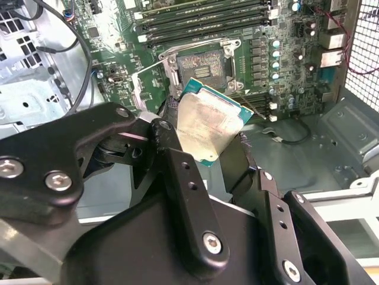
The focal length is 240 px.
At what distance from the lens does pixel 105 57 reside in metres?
0.298

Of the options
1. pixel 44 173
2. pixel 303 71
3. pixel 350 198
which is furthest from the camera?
pixel 303 71

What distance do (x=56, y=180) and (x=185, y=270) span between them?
4.0 cm

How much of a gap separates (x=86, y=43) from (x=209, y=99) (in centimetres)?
22.6

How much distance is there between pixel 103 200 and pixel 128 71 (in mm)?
165

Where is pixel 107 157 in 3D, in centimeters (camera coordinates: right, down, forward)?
(-3.4, 0.7, 10.0)

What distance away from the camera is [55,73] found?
1.067 feet

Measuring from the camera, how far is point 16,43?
269 mm

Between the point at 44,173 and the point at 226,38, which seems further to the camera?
the point at 226,38

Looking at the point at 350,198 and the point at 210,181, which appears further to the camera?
the point at 210,181

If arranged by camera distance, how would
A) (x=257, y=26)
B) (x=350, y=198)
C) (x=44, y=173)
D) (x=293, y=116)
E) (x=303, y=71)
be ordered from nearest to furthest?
1. (x=44, y=173)
2. (x=350, y=198)
3. (x=257, y=26)
4. (x=303, y=71)
5. (x=293, y=116)

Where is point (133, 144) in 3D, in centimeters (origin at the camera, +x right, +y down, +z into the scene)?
(-2.5, 0.1, 10.6)

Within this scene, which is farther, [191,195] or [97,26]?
[97,26]

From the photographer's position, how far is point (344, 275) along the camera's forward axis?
7.9 cm

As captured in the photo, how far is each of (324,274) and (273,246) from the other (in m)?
0.031

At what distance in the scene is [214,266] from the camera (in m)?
0.057

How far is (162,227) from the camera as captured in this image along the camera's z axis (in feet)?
0.220

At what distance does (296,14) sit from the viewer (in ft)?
0.867

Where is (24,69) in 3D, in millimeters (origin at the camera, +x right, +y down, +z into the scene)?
(-194, -85, 275)

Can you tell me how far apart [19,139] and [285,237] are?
0.287 feet

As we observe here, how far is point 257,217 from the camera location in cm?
9.3

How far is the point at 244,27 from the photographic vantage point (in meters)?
0.273
